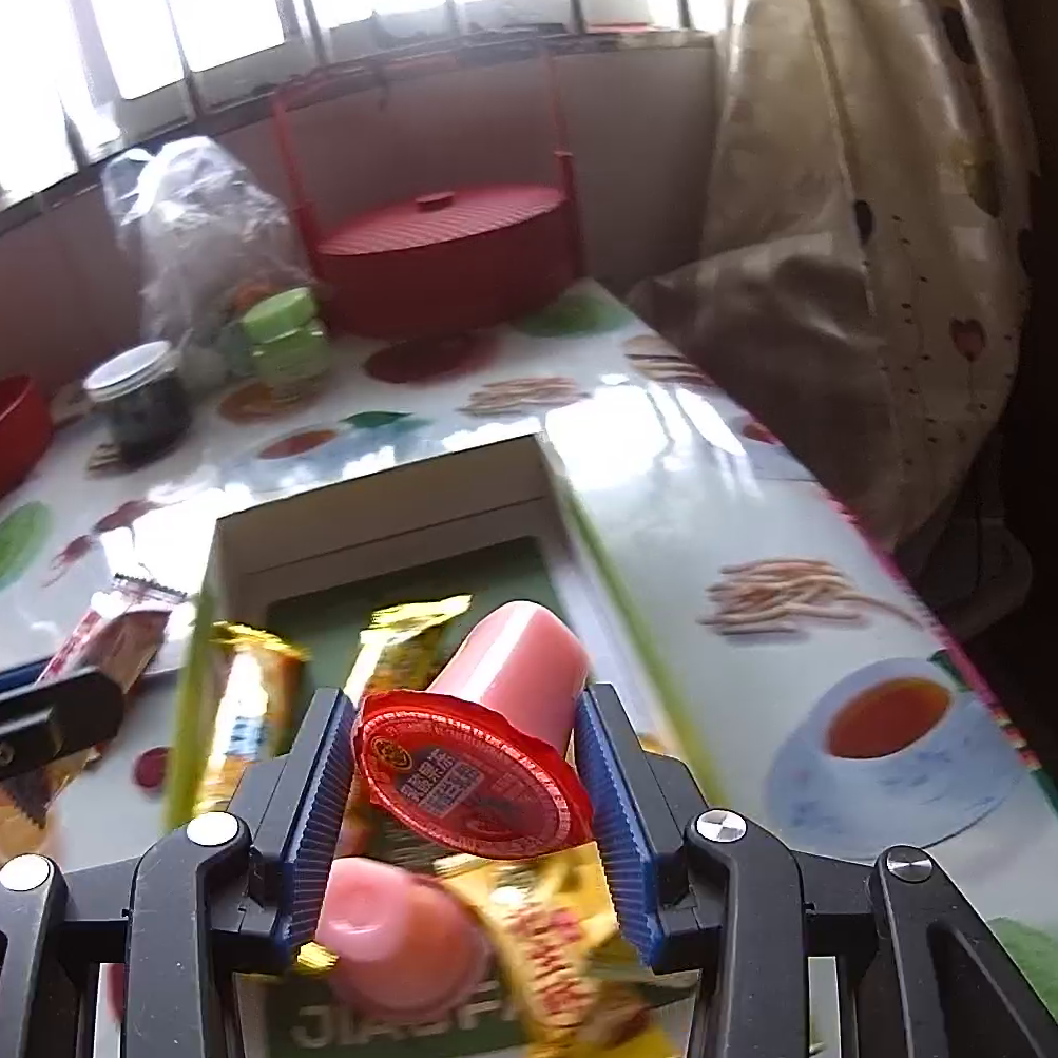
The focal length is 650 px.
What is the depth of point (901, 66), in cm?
36.7
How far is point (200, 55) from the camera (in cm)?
53.1
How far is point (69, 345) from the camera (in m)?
0.62
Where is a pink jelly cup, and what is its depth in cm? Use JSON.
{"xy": [463, 762], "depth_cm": 10.3}
